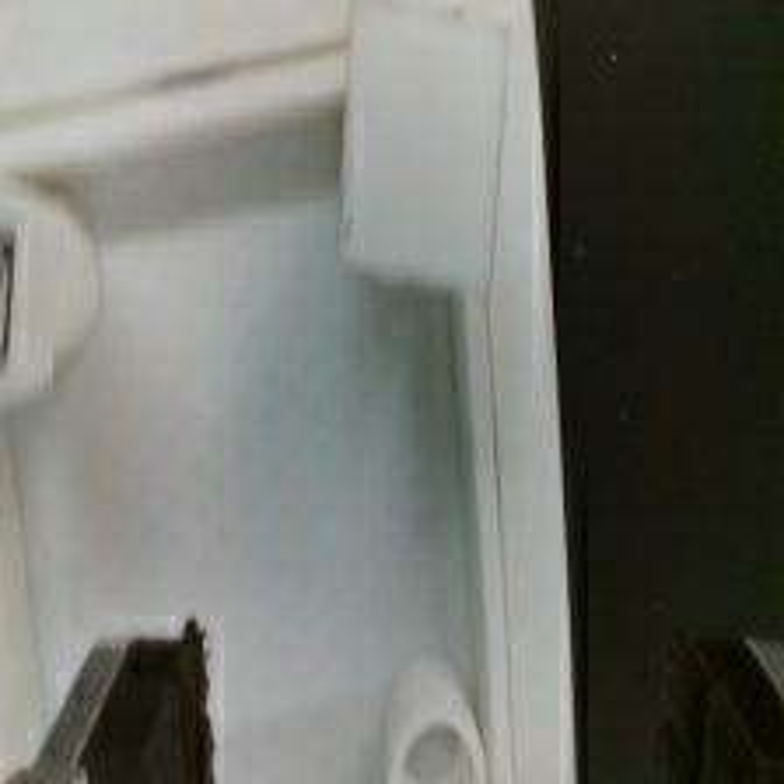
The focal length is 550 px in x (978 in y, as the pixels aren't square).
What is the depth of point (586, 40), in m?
0.198
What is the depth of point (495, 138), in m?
0.112
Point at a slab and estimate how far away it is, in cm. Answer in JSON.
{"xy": [246, 456], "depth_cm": 19.4}
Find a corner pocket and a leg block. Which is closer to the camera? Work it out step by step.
Corner pocket: pixel (428, 729), depth ≈ 18.6 cm
Leg block: pixel (439, 141), depth ≈ 11.0 cm
Compare the depths: 11.0 < 18.6
Answer: leg block
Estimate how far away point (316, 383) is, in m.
0.195
